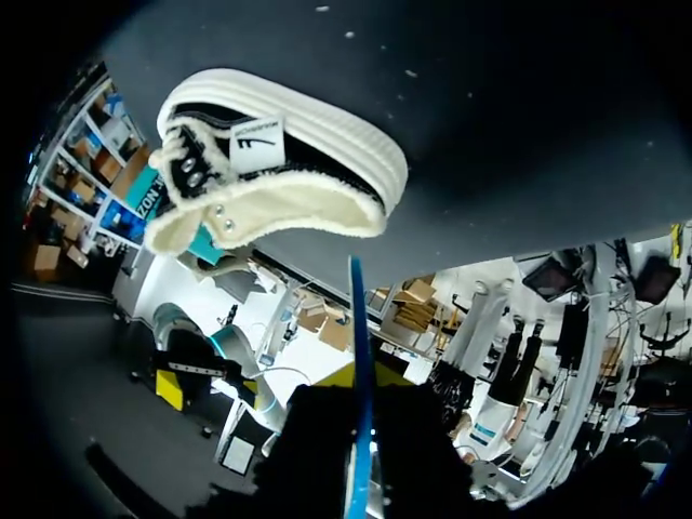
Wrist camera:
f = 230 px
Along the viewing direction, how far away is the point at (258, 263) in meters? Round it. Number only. 1.4
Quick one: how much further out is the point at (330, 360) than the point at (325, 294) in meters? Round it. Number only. 1.8
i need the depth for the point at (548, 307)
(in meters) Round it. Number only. 1.5
